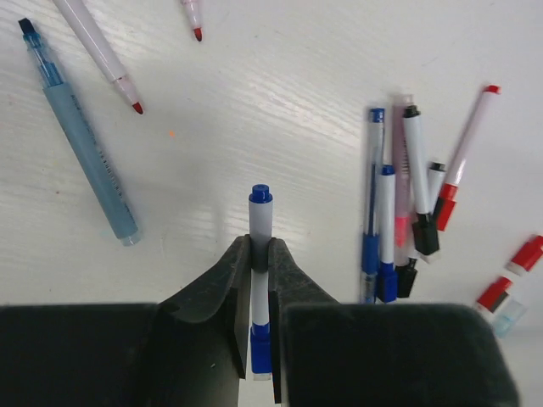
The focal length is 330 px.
The width of the blue pen @ column 59, row 93 is one centimetre.
The Euclidean distance from the blue cap @ column 260, row 195 to the blue pen @ column 59, row 93 measures ten centimetres.
